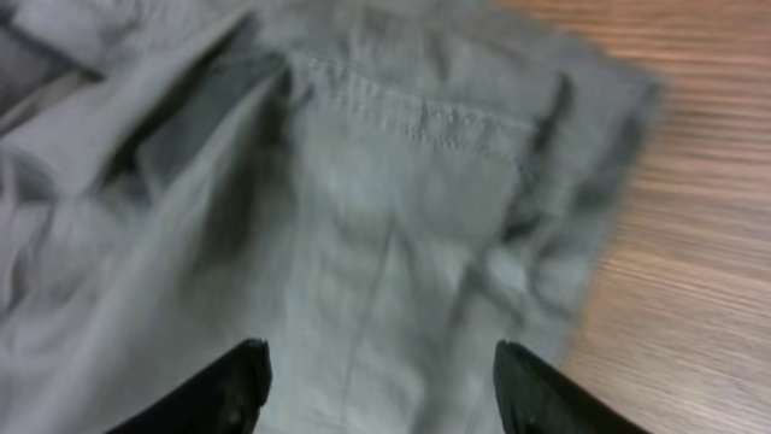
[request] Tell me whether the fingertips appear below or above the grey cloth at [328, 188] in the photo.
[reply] below
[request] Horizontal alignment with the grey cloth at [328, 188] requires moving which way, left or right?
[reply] left
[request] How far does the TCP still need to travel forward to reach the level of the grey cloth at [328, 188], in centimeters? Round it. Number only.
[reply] 7
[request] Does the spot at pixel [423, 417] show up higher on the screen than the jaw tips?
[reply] no
